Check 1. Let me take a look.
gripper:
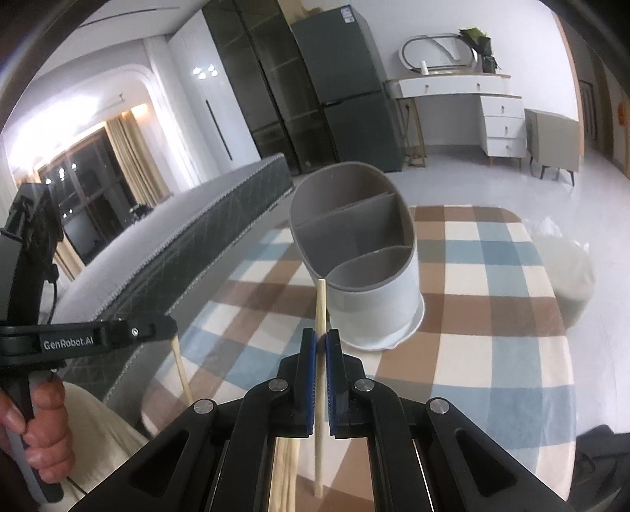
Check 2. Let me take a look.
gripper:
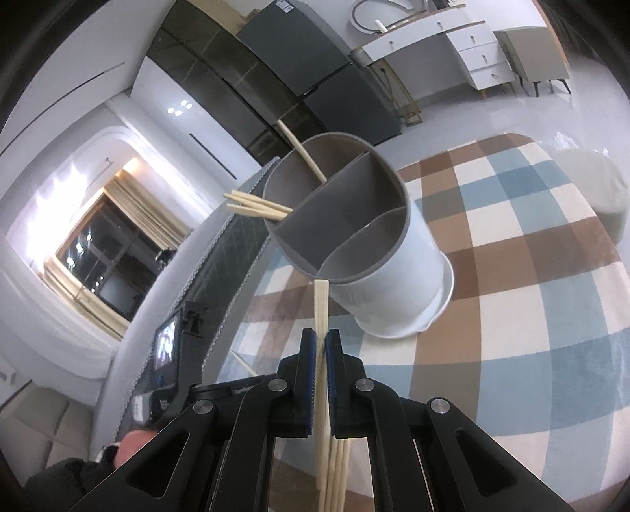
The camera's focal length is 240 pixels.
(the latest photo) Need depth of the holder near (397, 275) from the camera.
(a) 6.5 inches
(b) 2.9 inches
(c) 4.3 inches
(a)
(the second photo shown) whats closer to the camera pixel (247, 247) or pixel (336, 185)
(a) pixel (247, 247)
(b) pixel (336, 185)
(b)
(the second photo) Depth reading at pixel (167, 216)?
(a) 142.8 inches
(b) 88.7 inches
(a)
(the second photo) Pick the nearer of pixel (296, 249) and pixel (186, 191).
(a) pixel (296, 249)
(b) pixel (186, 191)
(a)
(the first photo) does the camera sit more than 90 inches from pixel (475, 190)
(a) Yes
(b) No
(b)
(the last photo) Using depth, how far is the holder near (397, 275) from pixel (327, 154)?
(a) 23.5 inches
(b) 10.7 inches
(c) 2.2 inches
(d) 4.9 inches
(d)
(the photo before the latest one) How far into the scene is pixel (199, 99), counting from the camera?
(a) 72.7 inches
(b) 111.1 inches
(a)
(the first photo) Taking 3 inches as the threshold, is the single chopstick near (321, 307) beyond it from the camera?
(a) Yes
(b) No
(a)
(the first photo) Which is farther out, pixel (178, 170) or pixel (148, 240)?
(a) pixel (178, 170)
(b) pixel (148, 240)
(a)
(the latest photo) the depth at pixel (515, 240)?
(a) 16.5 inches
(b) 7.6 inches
(b)
